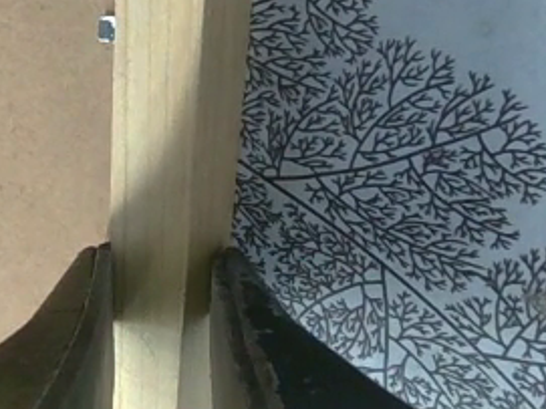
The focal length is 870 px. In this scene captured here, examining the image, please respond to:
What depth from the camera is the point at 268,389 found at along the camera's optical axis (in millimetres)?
85

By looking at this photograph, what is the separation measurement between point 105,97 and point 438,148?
5.2 cm

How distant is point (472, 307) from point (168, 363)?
47 millimetres

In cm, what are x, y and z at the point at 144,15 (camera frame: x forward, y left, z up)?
(11.7, 1.8, 2.6)

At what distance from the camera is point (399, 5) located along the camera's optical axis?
0.123 m

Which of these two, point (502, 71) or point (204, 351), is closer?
point (502, 71)

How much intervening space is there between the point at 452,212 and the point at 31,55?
73mm

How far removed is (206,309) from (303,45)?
44 mm

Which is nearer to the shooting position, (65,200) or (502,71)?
(502,71)

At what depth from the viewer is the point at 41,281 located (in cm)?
16.1

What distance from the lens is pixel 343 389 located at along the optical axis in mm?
87

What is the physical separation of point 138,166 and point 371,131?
0.116 feet

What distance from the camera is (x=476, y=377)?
0.459 feet

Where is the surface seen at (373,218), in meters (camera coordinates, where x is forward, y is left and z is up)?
(0.138, -0.015, -0.002)

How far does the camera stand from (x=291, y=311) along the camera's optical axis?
0.495 ft

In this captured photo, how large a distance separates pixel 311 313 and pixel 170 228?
3.4 centimetres

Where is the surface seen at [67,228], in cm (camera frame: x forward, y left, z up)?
(15.3, 3.7, -0.4)

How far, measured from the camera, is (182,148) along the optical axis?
0.123 m

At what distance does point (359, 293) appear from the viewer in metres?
0.144

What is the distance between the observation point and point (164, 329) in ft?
0.440
